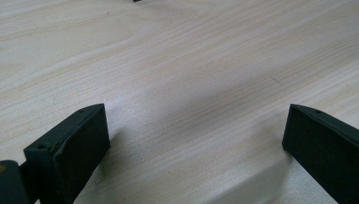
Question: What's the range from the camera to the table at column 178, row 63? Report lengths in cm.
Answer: 12.3cm

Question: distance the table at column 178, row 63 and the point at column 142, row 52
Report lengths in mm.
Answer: 27mm

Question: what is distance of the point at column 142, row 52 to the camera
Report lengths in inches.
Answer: 5.0in

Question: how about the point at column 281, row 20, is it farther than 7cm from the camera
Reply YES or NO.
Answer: YES

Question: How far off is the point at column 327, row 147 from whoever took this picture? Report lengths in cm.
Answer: 6.0cm

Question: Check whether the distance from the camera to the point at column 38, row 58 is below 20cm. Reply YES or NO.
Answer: YES

